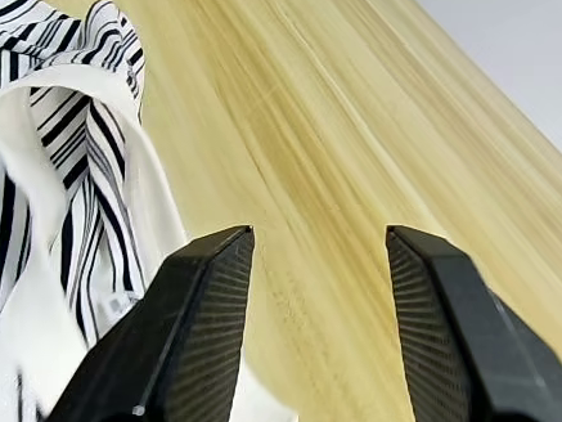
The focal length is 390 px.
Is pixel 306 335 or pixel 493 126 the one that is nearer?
pixel 306 335

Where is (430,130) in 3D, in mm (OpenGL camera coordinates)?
(177, 95, -446)

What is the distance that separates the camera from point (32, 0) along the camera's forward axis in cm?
24.9

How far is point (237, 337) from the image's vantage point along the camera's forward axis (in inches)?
3.49

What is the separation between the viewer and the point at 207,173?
0.233 metres

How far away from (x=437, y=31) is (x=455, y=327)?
908mm

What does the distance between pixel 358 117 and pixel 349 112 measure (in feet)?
0.036

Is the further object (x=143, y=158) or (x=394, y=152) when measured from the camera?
(x=394, y=152)

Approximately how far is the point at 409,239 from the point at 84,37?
234 mm

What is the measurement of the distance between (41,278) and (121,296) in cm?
2.7

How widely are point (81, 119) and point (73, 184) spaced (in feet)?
0.101

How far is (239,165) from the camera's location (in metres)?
0.251

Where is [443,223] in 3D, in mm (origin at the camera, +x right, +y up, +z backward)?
(141, -11, -325)

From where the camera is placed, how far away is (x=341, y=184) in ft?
0.950

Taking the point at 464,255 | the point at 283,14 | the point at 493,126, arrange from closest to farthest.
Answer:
the point at 464,255, the point at 283,14, the point at 493,126

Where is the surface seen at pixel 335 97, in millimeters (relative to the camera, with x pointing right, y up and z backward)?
(53, 110, -375)

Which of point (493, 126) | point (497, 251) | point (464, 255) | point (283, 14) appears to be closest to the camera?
point (464, 255)

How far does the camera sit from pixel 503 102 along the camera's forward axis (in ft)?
2.333

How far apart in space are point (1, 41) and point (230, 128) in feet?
0.407

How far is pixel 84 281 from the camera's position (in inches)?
6.24

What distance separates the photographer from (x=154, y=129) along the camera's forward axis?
0.235 m

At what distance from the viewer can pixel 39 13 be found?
0.799 ft

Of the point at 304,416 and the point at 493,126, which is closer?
the point at 304,416
